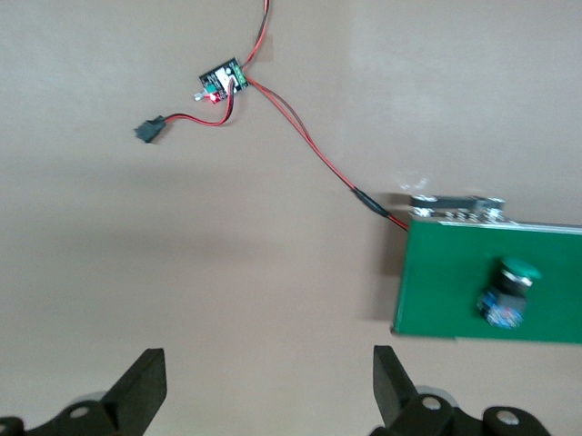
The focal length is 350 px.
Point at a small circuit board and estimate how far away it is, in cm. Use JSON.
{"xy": [216, 79], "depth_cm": 41.7}
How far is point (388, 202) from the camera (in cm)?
46.7
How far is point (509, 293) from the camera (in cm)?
41.3
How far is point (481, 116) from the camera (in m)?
0.438
